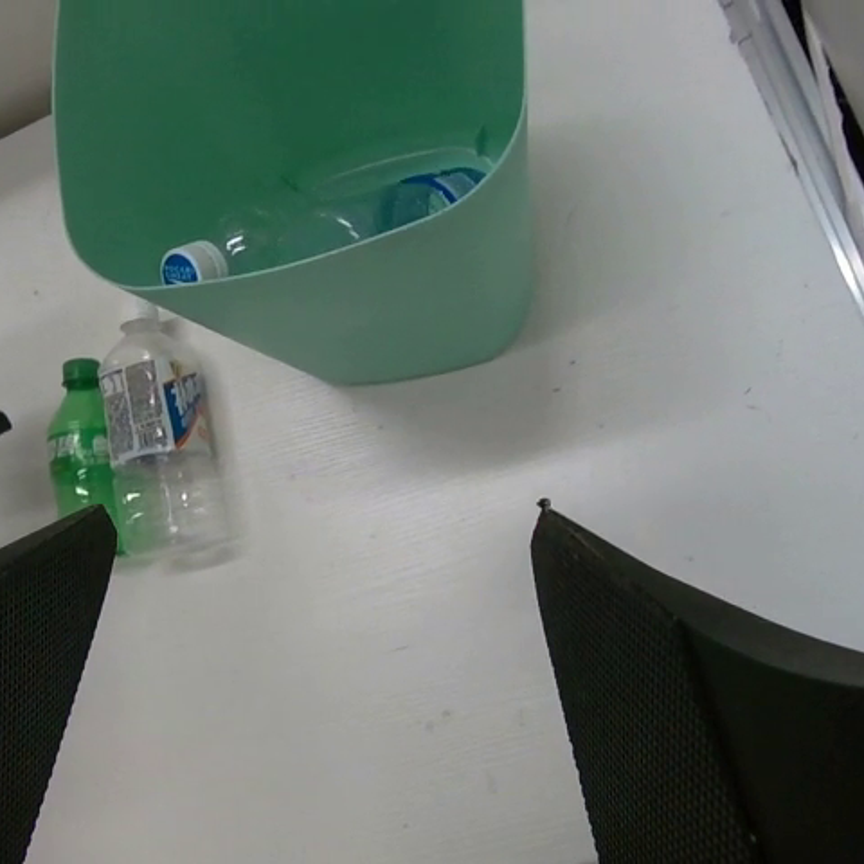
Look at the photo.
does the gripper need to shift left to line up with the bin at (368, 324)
no
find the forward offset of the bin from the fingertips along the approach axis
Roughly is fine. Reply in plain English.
About 8 inches, forward only.
